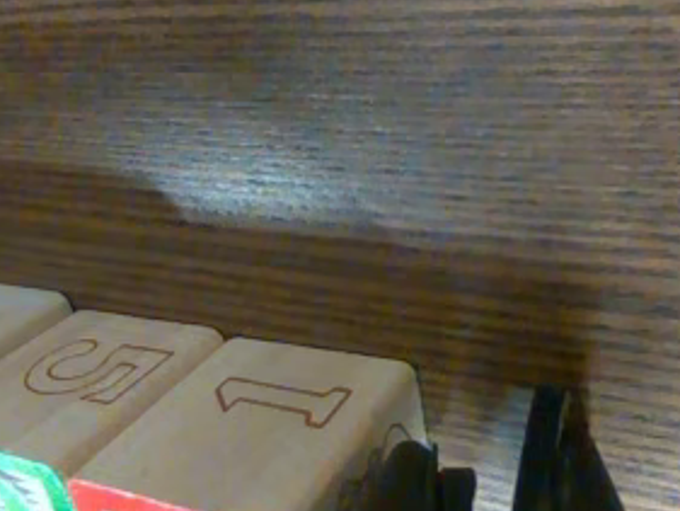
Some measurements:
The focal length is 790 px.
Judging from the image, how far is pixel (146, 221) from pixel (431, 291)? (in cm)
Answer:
Approx. 4.4 cm.
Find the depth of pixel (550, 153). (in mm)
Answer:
Approx. 80 mm.
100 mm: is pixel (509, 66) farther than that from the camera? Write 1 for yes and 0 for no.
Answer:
0
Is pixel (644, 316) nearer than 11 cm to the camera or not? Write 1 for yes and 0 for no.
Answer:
1
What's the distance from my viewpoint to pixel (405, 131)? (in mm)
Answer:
Approx. 87 mm.
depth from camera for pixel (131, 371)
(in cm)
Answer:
Approx. 11.0 cm.
